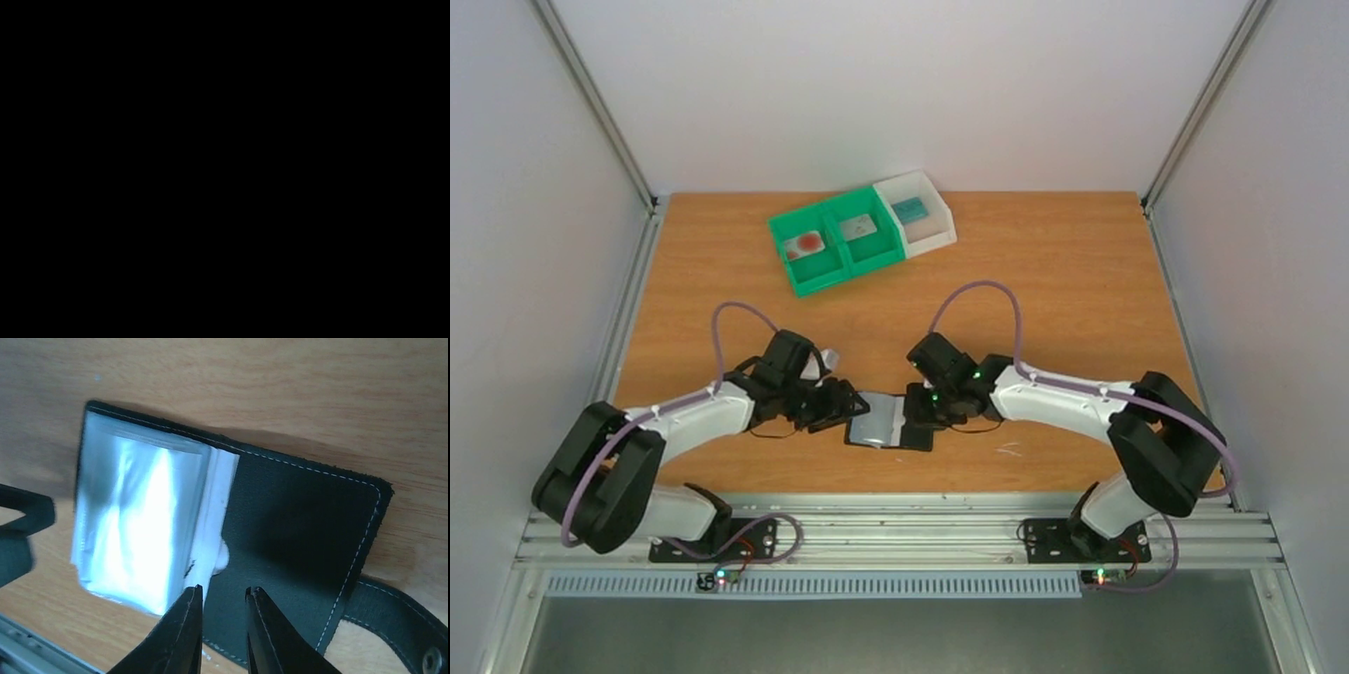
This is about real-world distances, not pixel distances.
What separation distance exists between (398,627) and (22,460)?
23.6 centimetres

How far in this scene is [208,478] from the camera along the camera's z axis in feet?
0.411

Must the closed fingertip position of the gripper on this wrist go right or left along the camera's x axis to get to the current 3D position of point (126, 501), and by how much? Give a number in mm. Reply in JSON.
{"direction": "left", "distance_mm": 48}

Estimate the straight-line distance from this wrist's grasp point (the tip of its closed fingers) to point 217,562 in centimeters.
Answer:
3.8

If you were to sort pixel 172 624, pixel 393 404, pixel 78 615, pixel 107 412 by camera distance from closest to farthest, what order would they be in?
1. pixel 172 624
2. pixel 393 404
3. pixel 107 412
4. pixel 78 615

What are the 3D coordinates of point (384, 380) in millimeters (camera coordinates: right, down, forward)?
(58, -44, 97)

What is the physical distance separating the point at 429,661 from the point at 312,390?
103mm

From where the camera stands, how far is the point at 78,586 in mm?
192

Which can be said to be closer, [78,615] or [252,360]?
[252,360]

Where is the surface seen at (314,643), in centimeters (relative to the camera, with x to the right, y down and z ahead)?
(4.1, 6.2, 12.1)

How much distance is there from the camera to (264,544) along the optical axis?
12.0cm

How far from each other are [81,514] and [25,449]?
76mm

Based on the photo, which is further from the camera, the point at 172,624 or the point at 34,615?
the point at 34,615

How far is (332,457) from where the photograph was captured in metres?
0.109

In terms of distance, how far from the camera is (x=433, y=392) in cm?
9.2

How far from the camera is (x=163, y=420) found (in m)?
0.136

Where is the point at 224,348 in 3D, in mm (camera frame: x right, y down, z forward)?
(1, -67, 117)

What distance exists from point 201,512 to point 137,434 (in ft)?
0.159

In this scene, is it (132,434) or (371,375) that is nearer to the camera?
(371,375)

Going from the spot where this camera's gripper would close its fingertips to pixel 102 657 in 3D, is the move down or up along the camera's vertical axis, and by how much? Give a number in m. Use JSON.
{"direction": "down", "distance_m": 0.078}

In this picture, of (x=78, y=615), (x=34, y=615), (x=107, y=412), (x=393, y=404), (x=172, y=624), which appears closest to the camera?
(x=172, y=624)

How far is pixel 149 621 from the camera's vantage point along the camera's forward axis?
0.559 ft

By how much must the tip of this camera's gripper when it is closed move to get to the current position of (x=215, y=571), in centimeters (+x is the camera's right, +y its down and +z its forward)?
(-0.4, -0.1, 3.8)

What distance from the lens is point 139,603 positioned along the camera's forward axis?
15.0cm

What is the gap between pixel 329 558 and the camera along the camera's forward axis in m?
0.110

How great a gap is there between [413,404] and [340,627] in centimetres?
9.5

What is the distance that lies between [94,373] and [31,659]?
251mm
